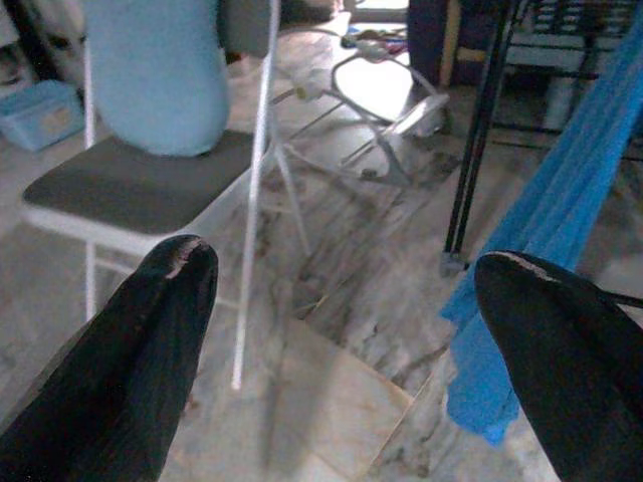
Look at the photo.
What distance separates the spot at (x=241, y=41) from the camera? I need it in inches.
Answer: 26.5 inches
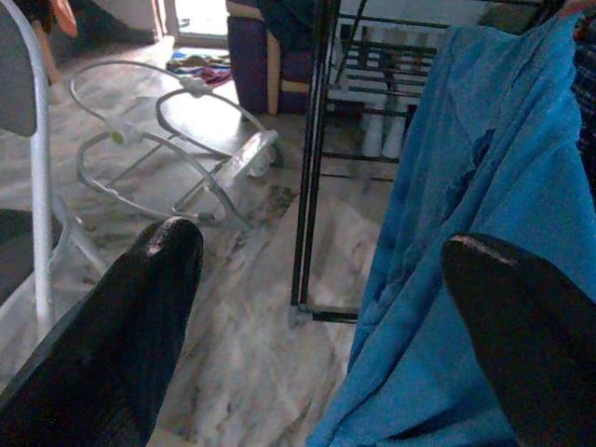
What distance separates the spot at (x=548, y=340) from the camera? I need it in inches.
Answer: 2.5 inches
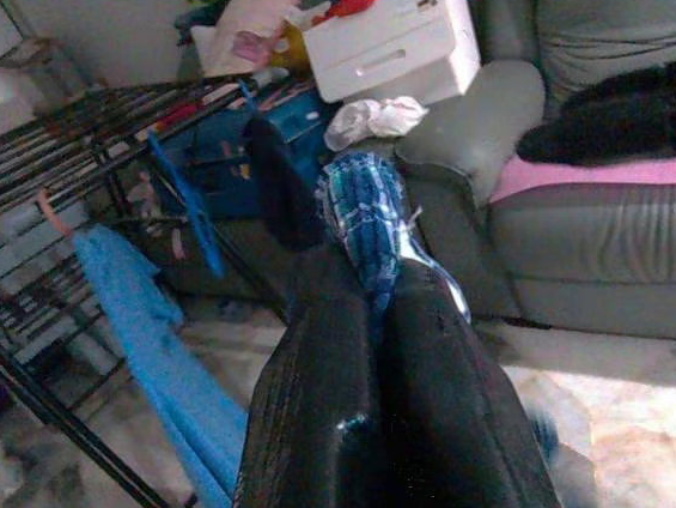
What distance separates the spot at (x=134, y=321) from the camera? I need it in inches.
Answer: 25.4 inches
